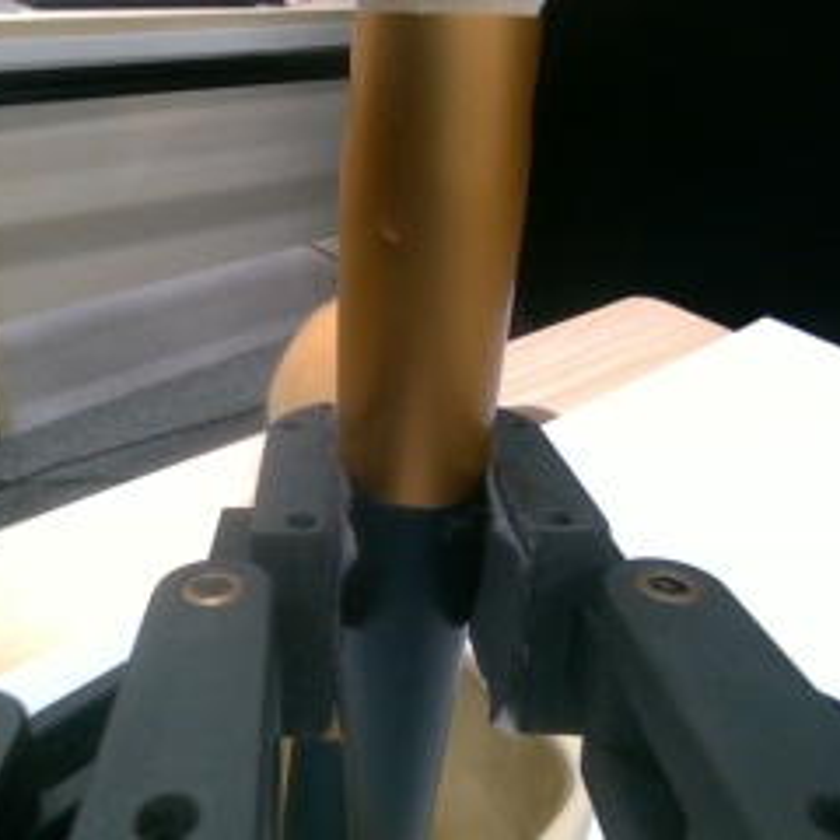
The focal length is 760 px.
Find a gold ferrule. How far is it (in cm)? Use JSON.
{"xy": [435, 155], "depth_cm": 7.1}
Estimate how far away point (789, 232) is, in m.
1.009
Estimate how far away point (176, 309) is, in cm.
179.1
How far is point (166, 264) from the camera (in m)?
1.509
